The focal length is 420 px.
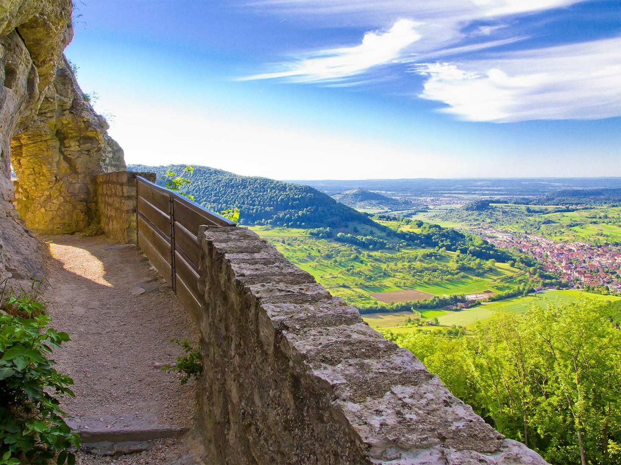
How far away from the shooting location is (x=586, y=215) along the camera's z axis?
79.9 m

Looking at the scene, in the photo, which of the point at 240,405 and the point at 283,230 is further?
the point at 283,230

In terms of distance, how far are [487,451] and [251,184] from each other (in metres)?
32.1

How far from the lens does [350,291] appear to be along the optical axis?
50.4 meters

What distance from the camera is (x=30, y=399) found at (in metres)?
2.06

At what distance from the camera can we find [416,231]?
7331cm

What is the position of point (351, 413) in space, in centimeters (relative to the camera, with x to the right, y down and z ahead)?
(12, 53, 123)

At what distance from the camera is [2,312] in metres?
2.73

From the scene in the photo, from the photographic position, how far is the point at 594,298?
20.6m

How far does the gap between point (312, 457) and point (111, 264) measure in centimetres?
584

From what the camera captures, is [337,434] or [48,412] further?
[48,412]

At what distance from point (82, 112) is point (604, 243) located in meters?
71.8

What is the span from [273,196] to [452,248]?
40.7m

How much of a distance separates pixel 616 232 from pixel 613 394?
62417mm

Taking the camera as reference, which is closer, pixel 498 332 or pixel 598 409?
pixel 598 409

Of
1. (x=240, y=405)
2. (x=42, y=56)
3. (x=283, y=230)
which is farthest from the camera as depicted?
(x=283, y=230)

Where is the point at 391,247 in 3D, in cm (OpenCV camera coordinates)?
(1338, 244, 6950)

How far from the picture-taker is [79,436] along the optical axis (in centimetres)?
215

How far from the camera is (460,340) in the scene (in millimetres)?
27250

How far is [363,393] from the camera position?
1.32m

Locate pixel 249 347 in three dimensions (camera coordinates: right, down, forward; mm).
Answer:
(-301, 562, 2068)

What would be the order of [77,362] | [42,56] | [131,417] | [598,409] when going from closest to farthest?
[131,417], [77,362], [42,56], [598,409]

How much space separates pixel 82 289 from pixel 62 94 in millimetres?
5770
